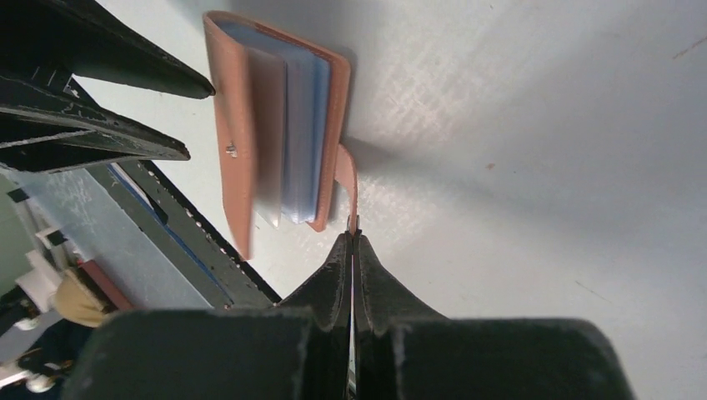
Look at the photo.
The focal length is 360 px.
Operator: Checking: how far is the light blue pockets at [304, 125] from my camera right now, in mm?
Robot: About 166 mm.
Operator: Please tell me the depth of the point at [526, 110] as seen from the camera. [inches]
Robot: It's 5.0 in away.
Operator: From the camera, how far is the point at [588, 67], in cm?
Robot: Close to 11.0 cm.
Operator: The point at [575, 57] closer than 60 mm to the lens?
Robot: No.
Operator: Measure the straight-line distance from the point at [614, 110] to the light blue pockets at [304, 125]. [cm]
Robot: I get 11.8 cm.
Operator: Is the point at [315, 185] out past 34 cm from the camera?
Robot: No.
